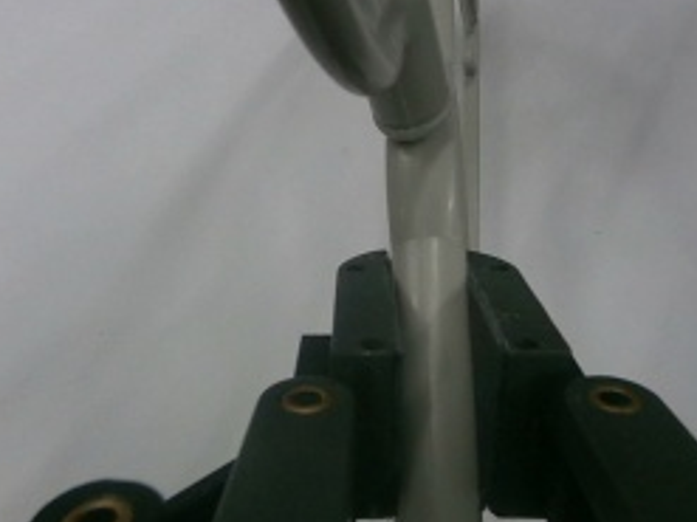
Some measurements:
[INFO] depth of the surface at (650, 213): 26.0 centimeters
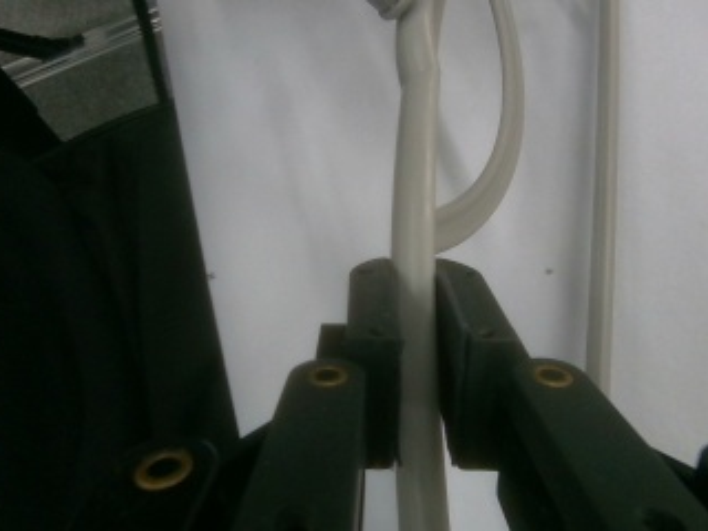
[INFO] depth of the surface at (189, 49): 26.6 centimeters
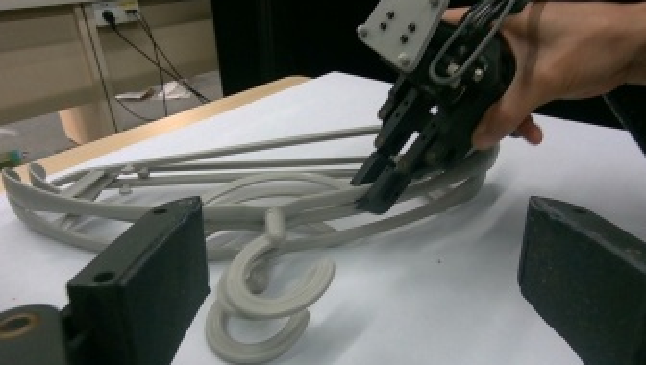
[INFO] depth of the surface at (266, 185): 37.4 centimeters
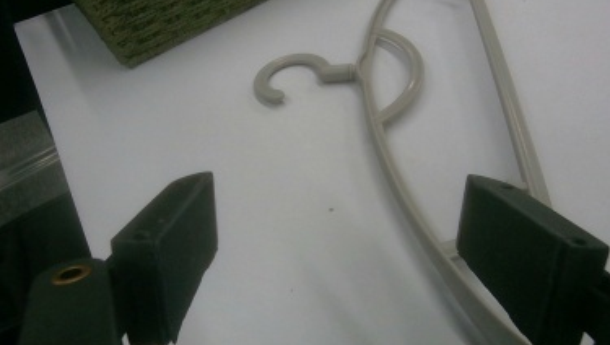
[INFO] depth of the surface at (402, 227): 20.3 centimeters
